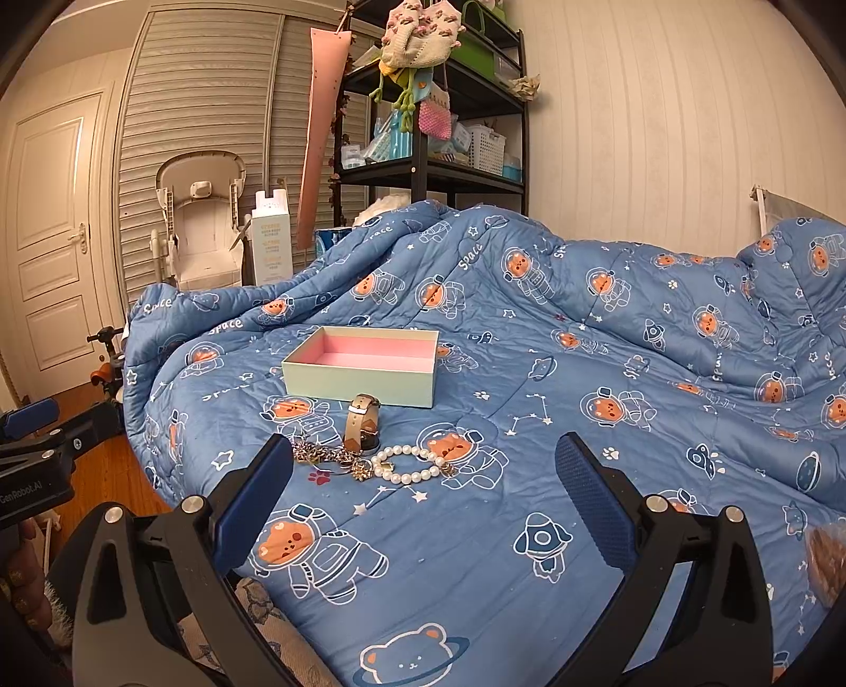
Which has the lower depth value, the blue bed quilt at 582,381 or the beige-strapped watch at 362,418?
the beige-strapped watch
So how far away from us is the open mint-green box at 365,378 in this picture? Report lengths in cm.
about 39.2 centimeters
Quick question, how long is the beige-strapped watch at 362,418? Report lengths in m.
about 0.058 meters
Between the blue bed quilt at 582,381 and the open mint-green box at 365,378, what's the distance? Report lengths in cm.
about 31.1 centimeters
